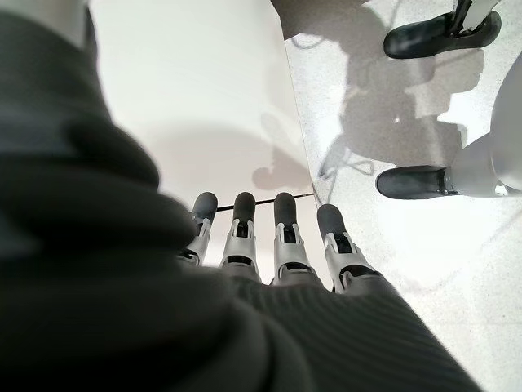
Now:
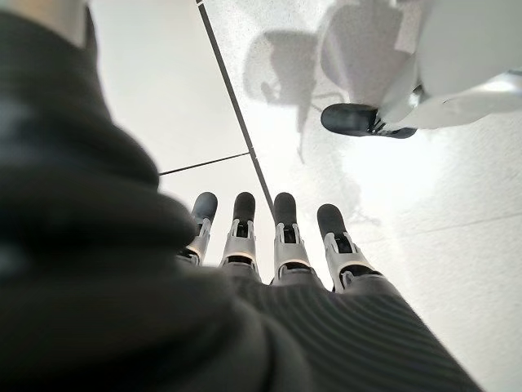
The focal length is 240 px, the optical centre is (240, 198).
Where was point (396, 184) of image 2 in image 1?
[486, 259]
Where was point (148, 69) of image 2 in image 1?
[240, 92]
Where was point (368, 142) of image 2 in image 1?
[454, 205]
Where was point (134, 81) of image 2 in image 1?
[228, 100]
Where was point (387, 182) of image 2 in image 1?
[475, 255]
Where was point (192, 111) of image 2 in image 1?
[270, 140]
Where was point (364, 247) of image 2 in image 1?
[437, 328]
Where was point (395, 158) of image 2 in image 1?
[488, 228]
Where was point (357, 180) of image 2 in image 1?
[437, 245]
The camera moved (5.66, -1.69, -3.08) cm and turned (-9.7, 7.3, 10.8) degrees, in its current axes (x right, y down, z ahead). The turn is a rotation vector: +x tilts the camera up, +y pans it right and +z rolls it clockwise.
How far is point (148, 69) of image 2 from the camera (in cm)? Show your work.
Same point in image 1: (240, 92)
Lens distortion: small
With the camera's turn undone = (240, 92) rotated by (9.7, -7.3, -10.8) degrees = (182, 42)
Shift in x = 182 − 148 = 34 px
Pixels from centre = 182 − 240 = -58 px
Depth = (focal length × move right − pixels from centre × move ahead) ÷ shift = (240 × 5.66 − (-58) × (-3.08)) ÷ 34 = (1358.4 − 178.64) ÷ 34 = 1179.76 ÷ 34 = 34.7 cm
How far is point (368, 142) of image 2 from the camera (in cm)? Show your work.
Same point in image 1: (454, 205)
Lens distortion: small
With the camera's turn undone = (454, 205) rotated by (9.7, -7.3, -10.8) degrees = (403, 131)
Shift in x = 403 − 368 = 35 px
Pixels from centre = 403 − 240 = 163 px
Depth = (focal length × move right − pixels from centre × move ahead) ÷ shift = (240 × 5.66 − 163 × (-3.08)) ÷ 35 = (1358.4 − (-502.04)) ÷ 35 = 1860.44 ÷ 35 = 53.2 cm
